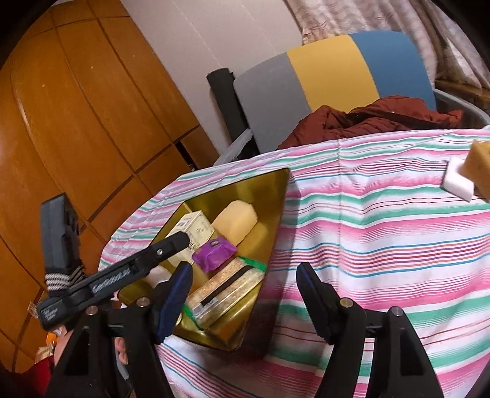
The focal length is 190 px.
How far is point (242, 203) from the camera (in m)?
0.319
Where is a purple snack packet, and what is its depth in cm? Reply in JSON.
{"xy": [216, 252], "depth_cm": 26.7}
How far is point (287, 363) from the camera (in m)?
0.128
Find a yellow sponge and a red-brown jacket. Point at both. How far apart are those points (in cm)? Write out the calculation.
Yellow sponge: pixel (235, 223), depth: about 29.4 cm
Red-brown jacket: pixel (367, 119), depth: about 43.1 cm
Gap in the image plane: about 49.5 cm
Depth gap = 43.1 - 29.4 = 13.7 cm
Distance = sqrt(gap in the image plane^2 + depth gap^2) = sqrt(49.5^2 + 13.7^2) = 51.4 cm
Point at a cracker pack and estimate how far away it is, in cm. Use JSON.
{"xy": [226, 288], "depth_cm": 20.5}
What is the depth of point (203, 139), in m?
1.440
